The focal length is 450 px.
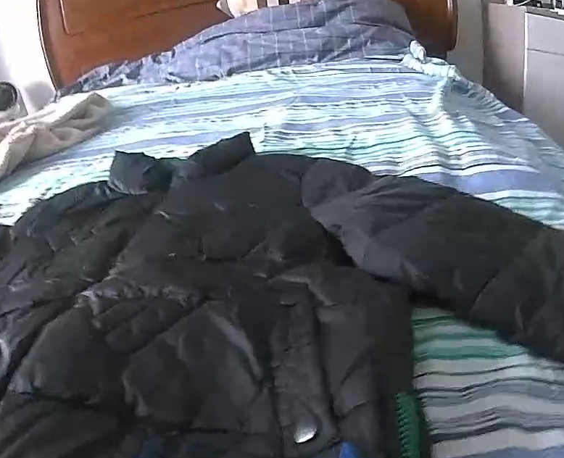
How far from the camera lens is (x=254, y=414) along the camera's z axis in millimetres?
224

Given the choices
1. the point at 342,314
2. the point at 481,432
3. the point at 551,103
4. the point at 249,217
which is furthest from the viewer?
the point at 551,103

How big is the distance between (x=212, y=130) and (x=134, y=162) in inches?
11.40

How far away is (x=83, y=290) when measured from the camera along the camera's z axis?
1.167ft

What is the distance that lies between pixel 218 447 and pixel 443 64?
1.325m

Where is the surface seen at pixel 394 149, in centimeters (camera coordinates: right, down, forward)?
(16.6, -12.3, 65.2)

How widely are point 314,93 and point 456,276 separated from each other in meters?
0.821

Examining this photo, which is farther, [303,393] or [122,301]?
[122,301]

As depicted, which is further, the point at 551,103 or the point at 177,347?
the point at 551,103

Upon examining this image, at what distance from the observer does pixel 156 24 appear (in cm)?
177.4

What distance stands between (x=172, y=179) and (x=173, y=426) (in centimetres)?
41.5

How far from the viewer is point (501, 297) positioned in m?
0.305

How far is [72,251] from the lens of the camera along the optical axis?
44.0cm

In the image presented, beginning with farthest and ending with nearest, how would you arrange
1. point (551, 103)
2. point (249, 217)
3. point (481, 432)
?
point (551, 103)
point (249, 217)
point (481, 432)

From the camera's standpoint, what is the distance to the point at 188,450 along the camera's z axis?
0.666 feet

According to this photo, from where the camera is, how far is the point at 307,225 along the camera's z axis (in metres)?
0.416

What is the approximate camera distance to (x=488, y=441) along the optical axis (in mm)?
209

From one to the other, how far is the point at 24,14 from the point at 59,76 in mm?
472

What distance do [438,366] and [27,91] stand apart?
98.23 inches

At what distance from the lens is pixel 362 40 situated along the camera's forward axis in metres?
1.441

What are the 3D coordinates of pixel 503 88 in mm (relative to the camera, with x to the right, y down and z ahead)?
(929, -638, 1680)

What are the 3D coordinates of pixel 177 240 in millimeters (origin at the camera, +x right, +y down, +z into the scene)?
(-99, 9, 421)

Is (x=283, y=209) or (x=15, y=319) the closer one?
(x=15, y=319)
